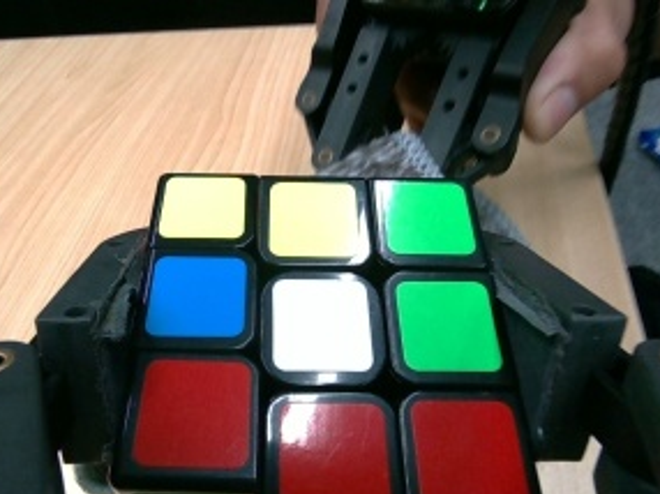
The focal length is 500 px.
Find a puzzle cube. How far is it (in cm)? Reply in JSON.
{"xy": [324, 347], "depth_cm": 8.3}
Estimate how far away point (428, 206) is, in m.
0.099
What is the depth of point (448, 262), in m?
0.091
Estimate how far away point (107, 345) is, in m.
0.076
